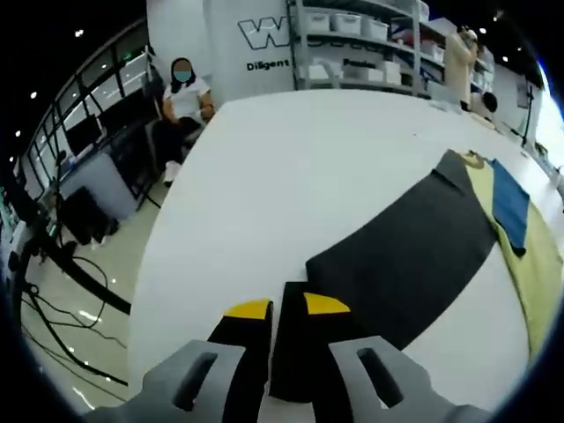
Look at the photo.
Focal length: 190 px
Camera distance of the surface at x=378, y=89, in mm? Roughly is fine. 2006 millimeters.
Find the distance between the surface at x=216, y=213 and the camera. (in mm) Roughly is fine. Looks like 196 millimeters.
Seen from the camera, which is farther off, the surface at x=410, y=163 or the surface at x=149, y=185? The surface at x=149, y=185 is deeper.
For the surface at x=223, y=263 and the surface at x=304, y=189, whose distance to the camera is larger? Probably the surface at x=304, y=189.
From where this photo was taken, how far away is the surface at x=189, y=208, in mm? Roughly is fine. That's 207 millimeters.
